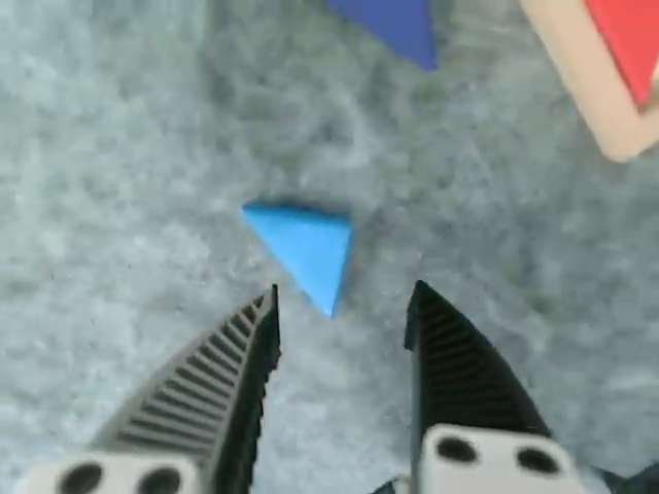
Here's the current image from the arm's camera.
point (x=180, y=179) distance from viewpoint: 13.4 cm.
point (x=224, y=214) depth: 13.8 cm.
range offset point (x=481, y=247) behind point (x=263, y=59): 2.0 cm.
